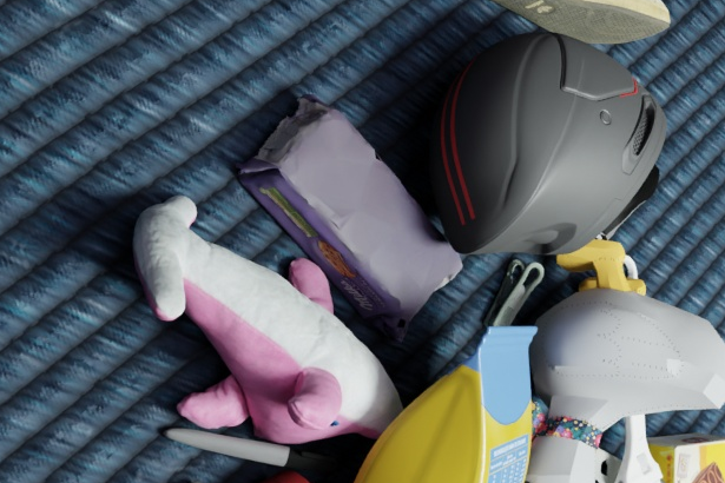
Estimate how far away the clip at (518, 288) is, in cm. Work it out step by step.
Opposite edges: (531, 261), (503, 326)
Physical span parallel to the image plane: about 6.6 cm
Span in the image = sqrt((531 - 503)^2 + (326 - 261)^2) = 71 px
Focal length: about 1080 px
Distance = focal length * physical span / span in the image = 1080 * 6.6 / 71 = 100.4 cm
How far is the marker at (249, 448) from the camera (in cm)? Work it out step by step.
Opposite edges: (163, 434), (333, 466)
Physical span parallel to the image plane: about 13.2 cm
Span in the image = sqrt((333 - 163)^2 + (466 - 434)^2) = 173 px
Distance = focal length * physical span / span in the image = 1080 * 13.2 / 173 = 82.4 cm
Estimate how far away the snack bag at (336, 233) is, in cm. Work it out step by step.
Opposite edges: (273, 130), (427, 301)
Physical span parallel to the image plane: about 18.9 cm
Span in the image = sqrt((427 - 273)^2 + (301 - 130)^2) = 230 px
Distance = focal length * physical span / span in the image = 1080 * 18.9 / 230 = 88.7 cm
